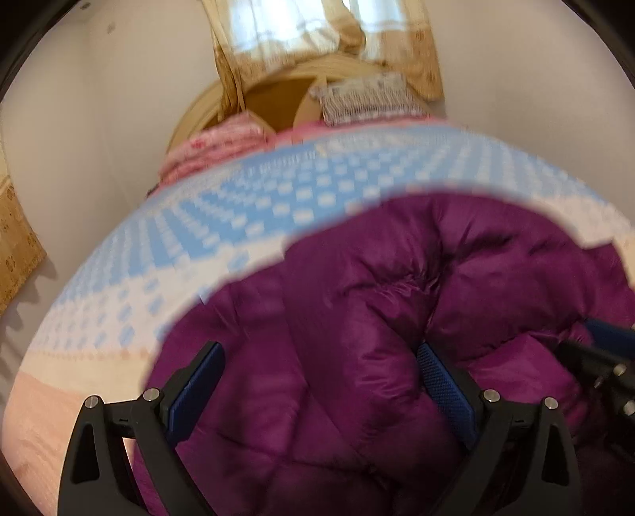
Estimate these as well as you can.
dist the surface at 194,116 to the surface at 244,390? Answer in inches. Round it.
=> Roughly 64 inches.
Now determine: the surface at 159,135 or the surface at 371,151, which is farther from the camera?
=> My answer is the surface at 159,135.
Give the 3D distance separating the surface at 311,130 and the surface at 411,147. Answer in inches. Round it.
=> About 27 inches.
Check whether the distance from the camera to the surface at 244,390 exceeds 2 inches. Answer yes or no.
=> Yes.
